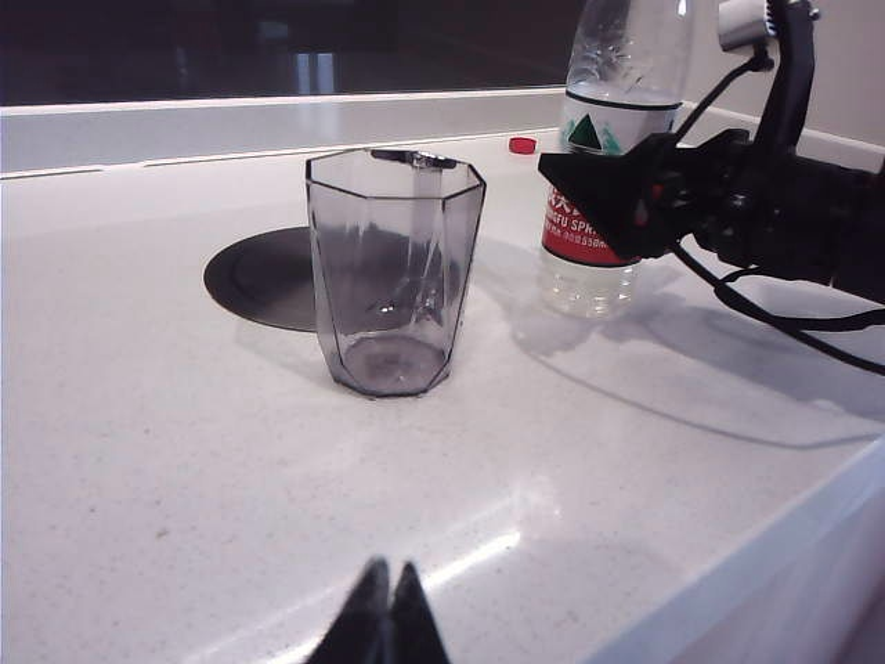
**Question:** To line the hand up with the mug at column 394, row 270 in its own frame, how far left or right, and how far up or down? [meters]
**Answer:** Left by 0.018 meters / down by 0.028 meters.

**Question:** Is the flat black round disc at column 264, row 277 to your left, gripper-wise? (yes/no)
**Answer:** Yes.

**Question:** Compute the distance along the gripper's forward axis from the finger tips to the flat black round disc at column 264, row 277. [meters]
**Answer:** 0.307 meters.

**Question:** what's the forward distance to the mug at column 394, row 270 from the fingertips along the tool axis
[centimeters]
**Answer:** 18.4 centimeters.

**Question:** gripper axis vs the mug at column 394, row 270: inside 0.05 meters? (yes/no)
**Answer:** Yes.

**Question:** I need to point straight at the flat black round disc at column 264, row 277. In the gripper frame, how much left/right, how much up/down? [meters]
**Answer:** Left by 0.116 meters / down by 0.086 meters.

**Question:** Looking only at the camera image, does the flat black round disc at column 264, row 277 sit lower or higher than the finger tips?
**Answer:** Higher.

